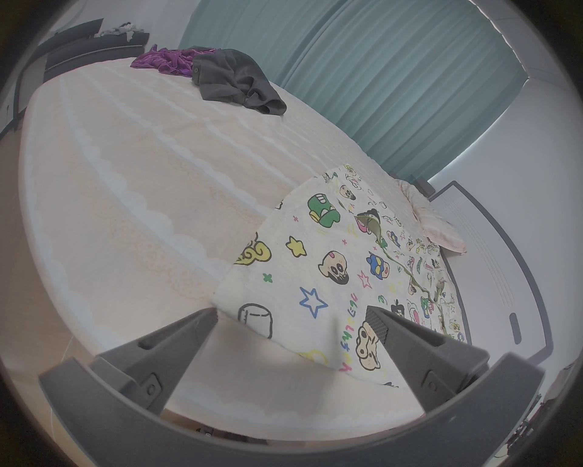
Operator: Not the pixel distance, the real one: how far is point (322, 105) from point (331, 297)?
Robot: About 1634 mm, straight-line.
Operator: how far point (298, 252) from point (202, 269)
Robot: approx 84 mm
Operator: What distance separates point (275, 363) from the camera?
Robot: The depth is 81 mm.
